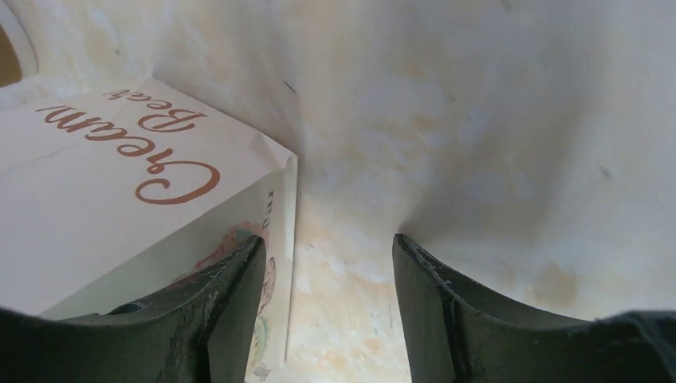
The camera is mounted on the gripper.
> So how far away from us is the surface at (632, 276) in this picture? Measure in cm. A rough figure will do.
Around 10 cm.
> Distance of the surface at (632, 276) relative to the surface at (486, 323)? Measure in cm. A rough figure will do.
Around 8 cm, point to point.
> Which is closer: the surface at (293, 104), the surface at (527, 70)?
The surface at (527, 70) is closer.
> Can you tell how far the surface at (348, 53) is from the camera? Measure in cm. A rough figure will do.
That's 12 cm.
